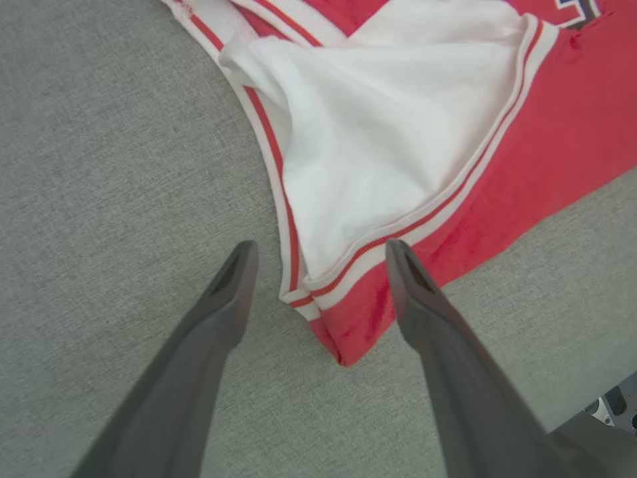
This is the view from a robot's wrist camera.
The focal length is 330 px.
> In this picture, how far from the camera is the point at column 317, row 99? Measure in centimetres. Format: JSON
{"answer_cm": 12.8}
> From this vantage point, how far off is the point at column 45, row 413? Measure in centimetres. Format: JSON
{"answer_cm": 14.4}
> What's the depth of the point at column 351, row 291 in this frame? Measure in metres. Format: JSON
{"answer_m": 0.148}
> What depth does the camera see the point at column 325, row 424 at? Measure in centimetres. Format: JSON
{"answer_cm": 16.5}
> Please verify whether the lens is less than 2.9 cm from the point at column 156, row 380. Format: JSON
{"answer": false}
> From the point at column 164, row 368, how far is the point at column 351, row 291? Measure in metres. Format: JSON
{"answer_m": 0.096}
